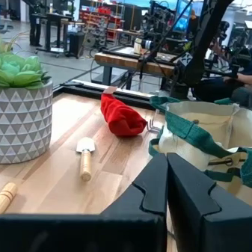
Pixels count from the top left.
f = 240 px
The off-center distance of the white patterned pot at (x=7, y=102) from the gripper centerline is 21.1 cm to the left.
